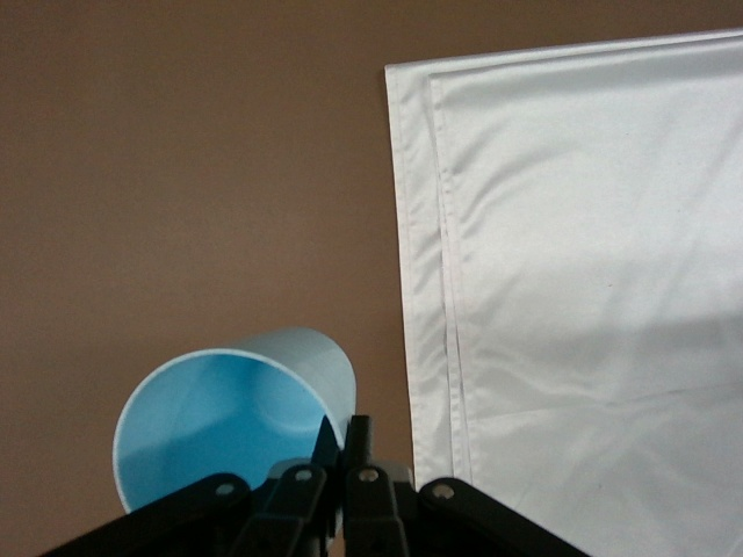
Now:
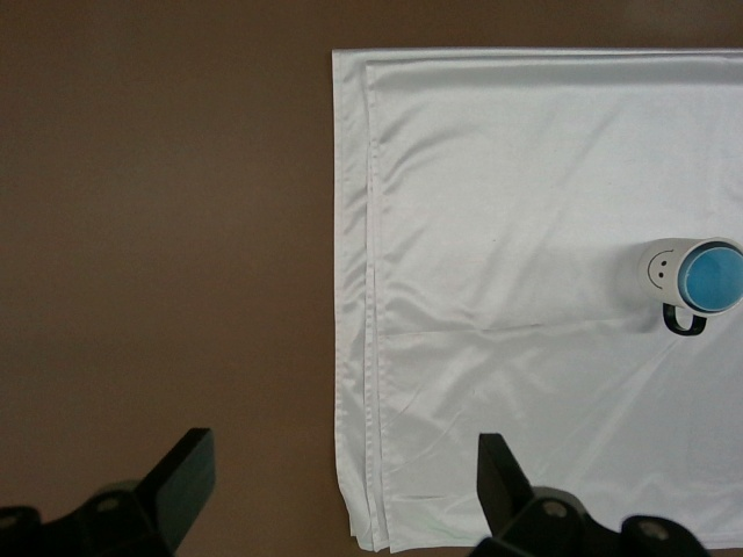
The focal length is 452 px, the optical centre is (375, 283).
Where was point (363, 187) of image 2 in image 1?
[436, 231]
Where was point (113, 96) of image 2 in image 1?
[119, 146]
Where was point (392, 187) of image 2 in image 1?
[473, 228]
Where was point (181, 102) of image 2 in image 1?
[202, 146]
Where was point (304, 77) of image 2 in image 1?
[352, 101]
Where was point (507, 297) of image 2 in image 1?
[634, 358]
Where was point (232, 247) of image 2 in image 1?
[273, 320]
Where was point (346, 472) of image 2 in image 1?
out of view
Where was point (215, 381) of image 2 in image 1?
hidden
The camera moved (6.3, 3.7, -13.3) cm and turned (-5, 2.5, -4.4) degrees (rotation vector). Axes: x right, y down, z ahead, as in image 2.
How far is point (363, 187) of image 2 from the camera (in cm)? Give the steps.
Match in image 1: (436, 231)
Lens distortion: small
With the camera's turn undone = (436, 231) rotated by (5, -2.5, 4.4) degrees = (422, 195)
Parallax in x = 422 − 363 = 59 px
Pixels from centre = 422 − 375 = 47 px
Depth = (focal length × move right − pixels from centre × move ahead) ÷ parallax = (452 × 6.3 − 47 × (-13.3)) ÷ 59 = (2847.6 − (-625.1)) ÷ 59 = 3472.7 ÷ 59 = 58.9 cm
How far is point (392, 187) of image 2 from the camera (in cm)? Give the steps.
Match in image 1: (473, 228)
Lens distortion: small
With the camera's turn undone = (473, 228) rotated by (5, -2.5, 4.4) degrees = (459, 195)
Parallax in x = 459 − 392 = 67 px
Pixels from centre = 459 − 375 = 84 px
Depth = (focal length × move right − pixels from centre × move ahead) ÷ parallax = (452 × 6.3 − 84 × (-13.3)) ÷ 67 = (2847.6 − (-1117.2)) ÷ 67 = 3964.8 ÷ 67 = 59.2 cm
